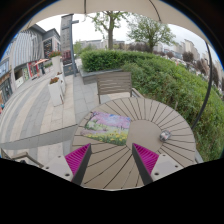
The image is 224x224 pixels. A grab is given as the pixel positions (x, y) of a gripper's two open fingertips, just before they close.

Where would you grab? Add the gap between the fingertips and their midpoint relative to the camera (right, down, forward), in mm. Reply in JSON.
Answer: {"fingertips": [[160, 131], [169, 139]], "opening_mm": 77, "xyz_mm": [324, 148, 451]}

